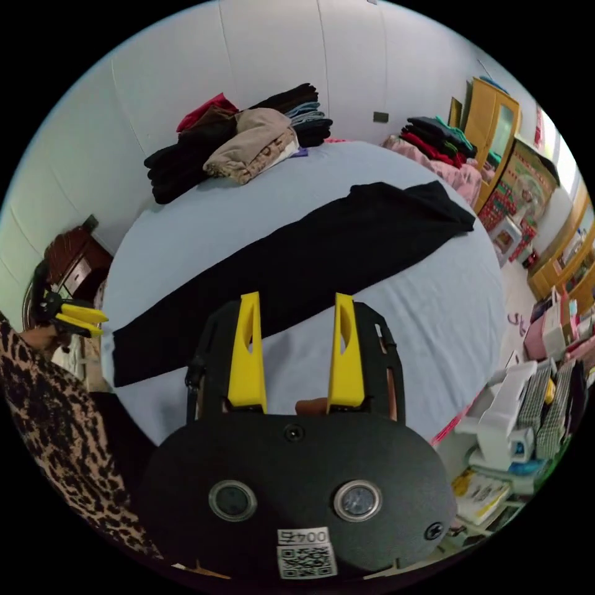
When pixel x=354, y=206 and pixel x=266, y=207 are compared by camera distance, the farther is pixel x=266, y=207.
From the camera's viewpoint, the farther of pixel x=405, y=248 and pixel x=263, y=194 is pixel x=263, y=194.
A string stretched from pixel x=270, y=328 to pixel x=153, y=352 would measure 0.290 metres.
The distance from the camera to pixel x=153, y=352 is 0.297 metres.
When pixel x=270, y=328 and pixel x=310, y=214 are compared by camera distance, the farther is pixel x=310, y=214.
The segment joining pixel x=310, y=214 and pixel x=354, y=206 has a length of 0.116 metres.
